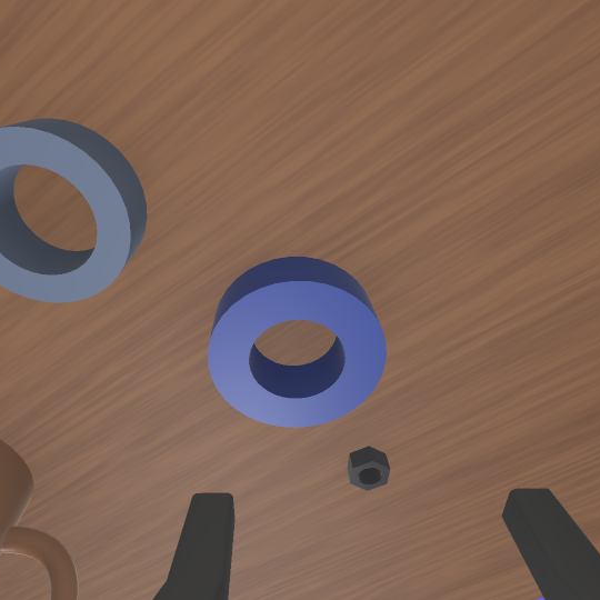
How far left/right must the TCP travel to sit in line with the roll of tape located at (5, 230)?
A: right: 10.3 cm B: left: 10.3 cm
B
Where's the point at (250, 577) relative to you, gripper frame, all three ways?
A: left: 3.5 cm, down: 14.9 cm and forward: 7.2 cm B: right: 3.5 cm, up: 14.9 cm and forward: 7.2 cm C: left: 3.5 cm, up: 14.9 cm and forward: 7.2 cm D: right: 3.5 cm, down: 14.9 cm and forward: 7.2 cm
A
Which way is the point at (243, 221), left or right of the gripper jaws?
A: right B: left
B
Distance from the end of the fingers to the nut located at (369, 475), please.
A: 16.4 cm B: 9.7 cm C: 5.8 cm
B
